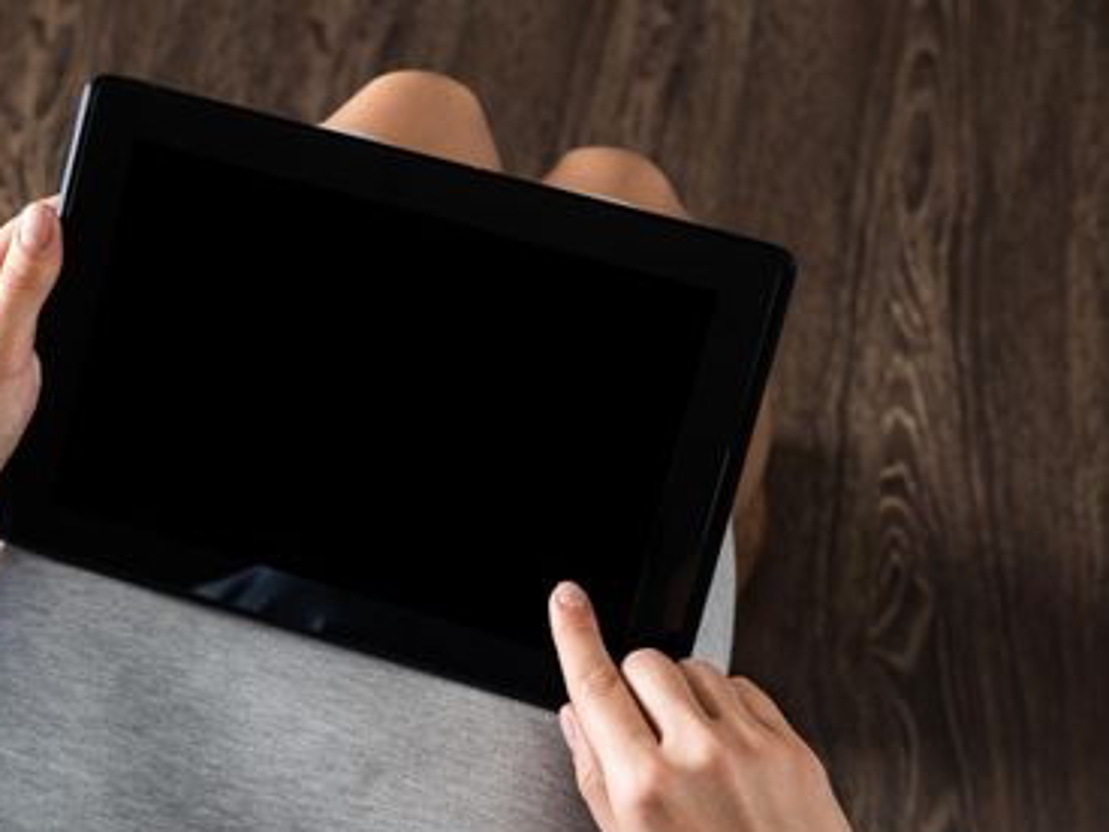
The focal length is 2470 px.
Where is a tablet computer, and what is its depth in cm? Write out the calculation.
Position in the image: (384, 390)
Endpoints: (46, 318), (739, 468)
Span in pixels = sqrt((739 - 46)**2 + (468 - 318)**2) = 709 px
Real span ~ 26.0 cm
Depth = focal length * real span / span in pixels = 2470 * 26.0 / 709 = 90.6 cm
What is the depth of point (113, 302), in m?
0.910
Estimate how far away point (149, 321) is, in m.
0.910
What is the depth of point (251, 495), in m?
0.919
